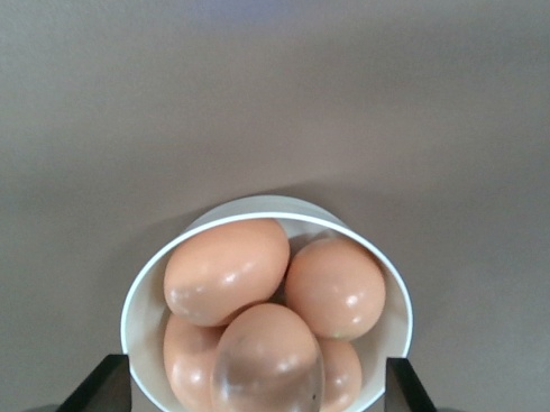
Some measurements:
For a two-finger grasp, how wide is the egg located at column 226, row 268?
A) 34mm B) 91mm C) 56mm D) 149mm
A)

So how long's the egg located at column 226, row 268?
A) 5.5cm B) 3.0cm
A)

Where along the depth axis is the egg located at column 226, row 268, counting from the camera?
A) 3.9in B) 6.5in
B)

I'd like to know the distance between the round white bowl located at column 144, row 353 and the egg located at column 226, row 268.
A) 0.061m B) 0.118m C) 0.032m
A)

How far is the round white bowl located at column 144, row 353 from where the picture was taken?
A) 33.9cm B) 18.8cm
B)

